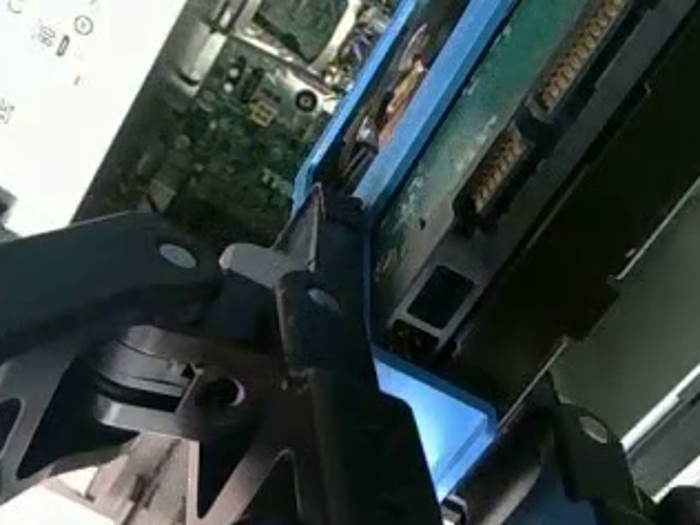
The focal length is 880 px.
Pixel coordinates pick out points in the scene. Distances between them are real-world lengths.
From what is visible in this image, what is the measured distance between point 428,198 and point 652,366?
27.1 cm

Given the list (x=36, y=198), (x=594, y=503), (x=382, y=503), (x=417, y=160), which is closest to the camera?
(x=382, y=503)

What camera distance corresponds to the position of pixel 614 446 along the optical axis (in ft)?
0.399

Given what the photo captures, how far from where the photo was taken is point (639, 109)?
117mm

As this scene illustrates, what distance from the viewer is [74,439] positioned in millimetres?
102

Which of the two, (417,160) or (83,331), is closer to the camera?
(83,331)

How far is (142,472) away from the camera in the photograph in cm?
58.6

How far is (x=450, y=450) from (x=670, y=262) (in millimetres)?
345

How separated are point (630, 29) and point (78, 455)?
88mm

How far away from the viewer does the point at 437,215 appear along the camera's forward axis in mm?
132

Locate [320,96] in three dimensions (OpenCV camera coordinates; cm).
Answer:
(-1.5, -8.3, 45.4)

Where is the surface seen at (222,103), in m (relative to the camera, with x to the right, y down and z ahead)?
(-0.065, -0.081, 0.459)

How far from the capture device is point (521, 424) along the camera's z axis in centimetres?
12.9

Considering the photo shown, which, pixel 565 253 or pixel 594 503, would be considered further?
pixel 565 253

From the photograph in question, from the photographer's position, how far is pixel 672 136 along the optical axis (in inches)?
4.65

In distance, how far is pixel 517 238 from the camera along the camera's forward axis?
12.6 centimetres

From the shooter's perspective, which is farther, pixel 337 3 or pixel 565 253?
pixel 337 3

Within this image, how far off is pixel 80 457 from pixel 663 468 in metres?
0.300

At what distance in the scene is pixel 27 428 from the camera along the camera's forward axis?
9.5 centimetres

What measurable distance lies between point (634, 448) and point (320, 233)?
0.253 meters

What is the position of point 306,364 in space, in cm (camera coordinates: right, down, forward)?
(-0.5, 1.2, 10.0)

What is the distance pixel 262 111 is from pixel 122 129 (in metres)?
0.127

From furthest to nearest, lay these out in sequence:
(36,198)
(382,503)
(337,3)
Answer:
(337,3) > (36,198) > (382,503)
